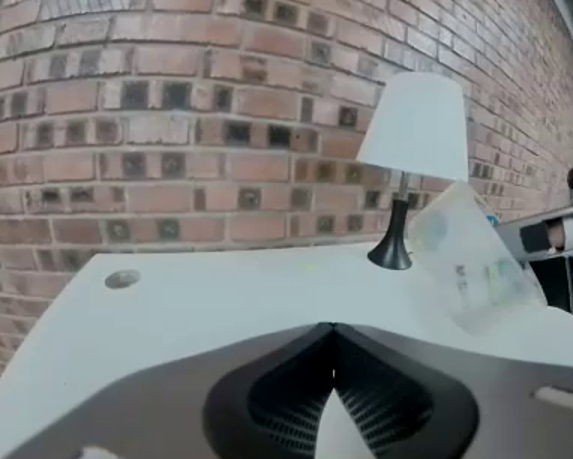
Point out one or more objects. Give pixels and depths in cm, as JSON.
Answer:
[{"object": "roll", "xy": [473, 257], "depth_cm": 10.6}]

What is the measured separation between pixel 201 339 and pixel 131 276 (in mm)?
185

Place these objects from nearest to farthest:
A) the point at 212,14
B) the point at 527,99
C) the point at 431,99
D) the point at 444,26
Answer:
1. the point at 431,99
2. the point at 212,14
3. the point at 444,26
4. the point at 527,99

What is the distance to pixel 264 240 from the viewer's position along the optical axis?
0.466m

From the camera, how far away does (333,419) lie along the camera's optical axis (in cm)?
16.1

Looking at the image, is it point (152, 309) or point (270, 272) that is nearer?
point (152, 309)

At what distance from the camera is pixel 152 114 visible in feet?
1.111

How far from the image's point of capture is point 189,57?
1.044ft

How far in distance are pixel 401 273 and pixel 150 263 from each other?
45.4cm

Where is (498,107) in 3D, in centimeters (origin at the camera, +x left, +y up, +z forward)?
(-73.3, 43.2, 51.4)

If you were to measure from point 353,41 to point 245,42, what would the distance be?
22.0 cm

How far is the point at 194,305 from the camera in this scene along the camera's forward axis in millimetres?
298

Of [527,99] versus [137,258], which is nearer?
[137,258]

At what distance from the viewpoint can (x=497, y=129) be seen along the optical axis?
0.544 metres

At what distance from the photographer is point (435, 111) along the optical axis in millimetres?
269

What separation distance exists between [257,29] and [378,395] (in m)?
0.495

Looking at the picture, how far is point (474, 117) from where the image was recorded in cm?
50.1

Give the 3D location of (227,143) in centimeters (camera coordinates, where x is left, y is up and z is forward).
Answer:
(10.8, 15.0, 38.6)
